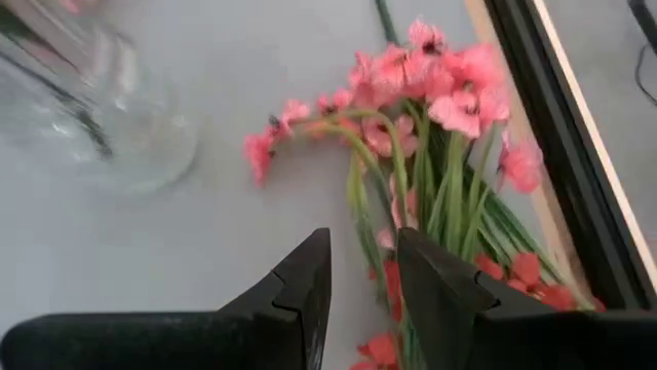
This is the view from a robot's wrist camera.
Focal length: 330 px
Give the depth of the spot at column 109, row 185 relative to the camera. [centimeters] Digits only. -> 20.1
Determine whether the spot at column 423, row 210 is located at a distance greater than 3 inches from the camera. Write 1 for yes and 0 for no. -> 1
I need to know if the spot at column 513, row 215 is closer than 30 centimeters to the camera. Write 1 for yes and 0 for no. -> 1
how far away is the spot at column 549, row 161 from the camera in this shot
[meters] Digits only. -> 0.215
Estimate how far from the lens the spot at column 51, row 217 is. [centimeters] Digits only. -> 19.4
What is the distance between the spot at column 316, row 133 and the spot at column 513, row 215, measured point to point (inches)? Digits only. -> 4.8
